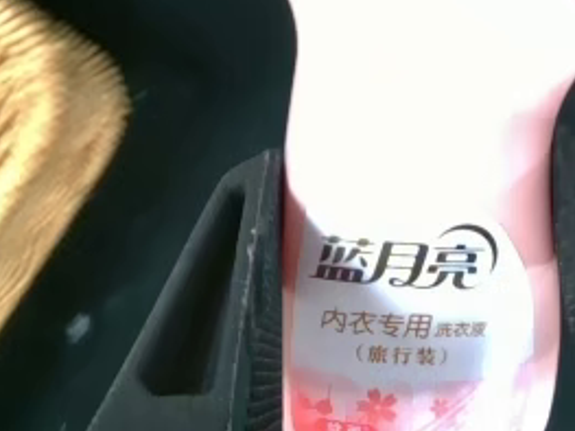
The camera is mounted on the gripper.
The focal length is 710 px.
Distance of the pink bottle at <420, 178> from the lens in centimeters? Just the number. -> 10.5
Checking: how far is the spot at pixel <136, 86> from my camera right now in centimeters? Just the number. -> 25.0
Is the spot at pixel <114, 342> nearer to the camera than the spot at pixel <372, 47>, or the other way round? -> spot at pixel <372, 47>
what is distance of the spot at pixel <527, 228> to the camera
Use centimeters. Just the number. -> 10.9
